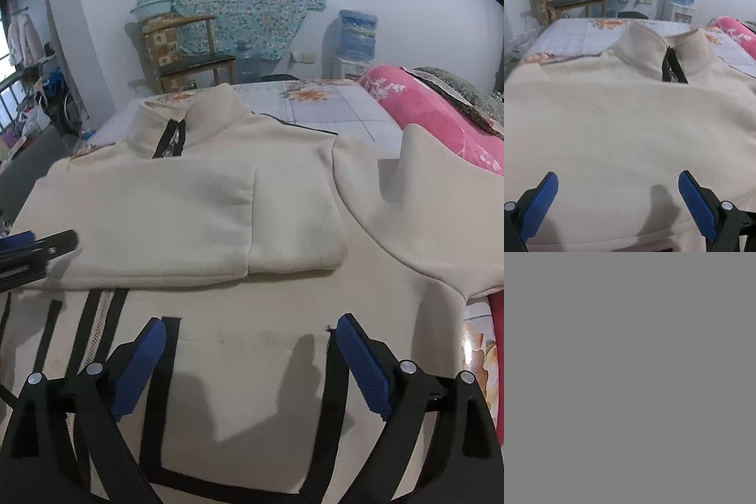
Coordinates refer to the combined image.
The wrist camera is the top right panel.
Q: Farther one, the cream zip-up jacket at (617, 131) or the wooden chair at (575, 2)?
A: wooden chair
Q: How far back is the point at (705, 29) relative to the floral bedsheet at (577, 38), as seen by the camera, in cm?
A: 12.2
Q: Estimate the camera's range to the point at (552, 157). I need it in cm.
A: 11.4
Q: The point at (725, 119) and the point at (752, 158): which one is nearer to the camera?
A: point at (752, 158)
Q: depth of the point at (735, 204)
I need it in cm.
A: 10.9
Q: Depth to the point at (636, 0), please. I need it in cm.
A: 136.0
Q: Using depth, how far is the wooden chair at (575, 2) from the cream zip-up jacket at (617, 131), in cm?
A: 114.0
